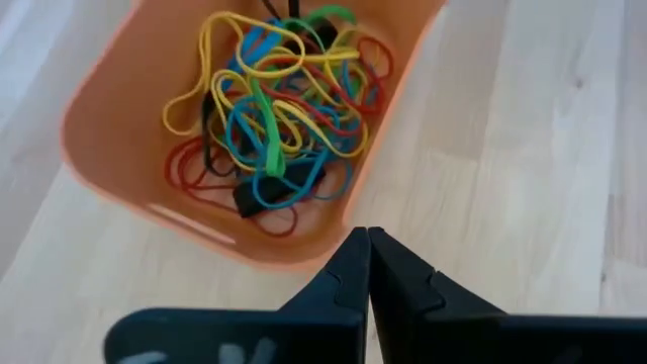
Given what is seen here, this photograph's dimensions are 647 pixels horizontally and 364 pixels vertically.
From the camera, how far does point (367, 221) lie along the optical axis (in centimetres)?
22.2

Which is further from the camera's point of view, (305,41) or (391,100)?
(305,41)

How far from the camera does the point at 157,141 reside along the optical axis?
0.685 feet

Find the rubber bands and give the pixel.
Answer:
(273, 111)

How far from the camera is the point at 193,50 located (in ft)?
0.69

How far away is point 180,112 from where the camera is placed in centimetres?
21.9

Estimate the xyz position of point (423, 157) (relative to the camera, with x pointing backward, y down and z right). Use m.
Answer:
(-0.233, -0.020, 0.069)

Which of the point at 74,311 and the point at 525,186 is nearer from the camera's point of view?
the point at 74,311

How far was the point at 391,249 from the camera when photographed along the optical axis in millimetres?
87

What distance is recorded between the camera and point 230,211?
0.707 feet

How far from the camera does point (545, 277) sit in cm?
21.6

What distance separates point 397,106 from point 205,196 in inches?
5.92

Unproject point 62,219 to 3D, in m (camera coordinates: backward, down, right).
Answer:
(-0.216, 0.023, -0.176)

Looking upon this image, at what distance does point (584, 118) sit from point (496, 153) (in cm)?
7.7

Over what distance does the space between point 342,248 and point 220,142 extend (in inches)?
5.95

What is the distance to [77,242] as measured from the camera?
21.3cm

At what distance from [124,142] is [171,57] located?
0.189 feet
